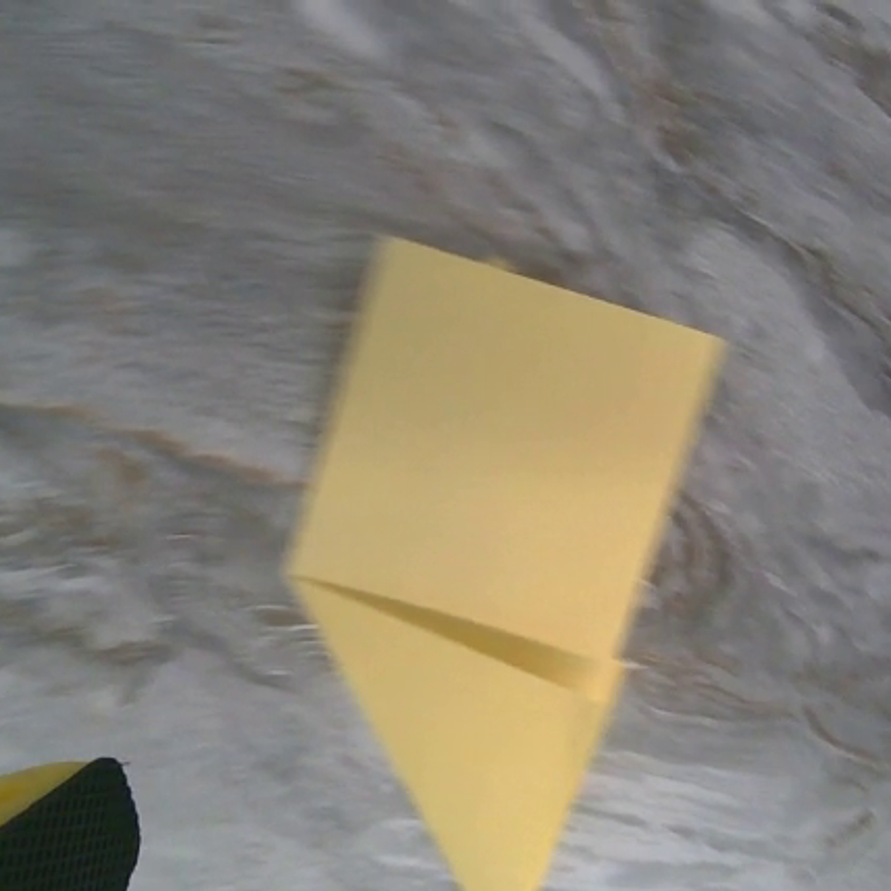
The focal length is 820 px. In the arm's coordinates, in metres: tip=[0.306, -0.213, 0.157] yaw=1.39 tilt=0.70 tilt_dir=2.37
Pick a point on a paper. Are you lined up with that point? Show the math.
Paper: pixel (513, 427)
Where the gripper would land if lowered vertically: (301, 686)
Gap right in the picture ≈ 0.053 m
Gap up in the picture ≈ 0.073 m
Picture right, in the arm's axes = (cos(yaw), sin(yaw)) = (cos(1.39), sin(1.39)) = (0.180, 0.984)
Picture up, in the arm's axes = (-sin(yaw), cos(yaw)) = (-0.984, 0.180)
Move = gap right × picture right + gap up × picture up = 0.053 × (0.180, 0.984) + 0.073 × (-0.984, 0.180) = (-0.062, 0.065) m
New position = tip + move = (0.306, -0.213) + (-0.062, 0.065) = (0.244, -0.148) m
Length of the move = √((-0.062)² + 0.065²) = 0.090 m
Lined up (within 0.02 m)? 0.090 ≥ 0.02, so no
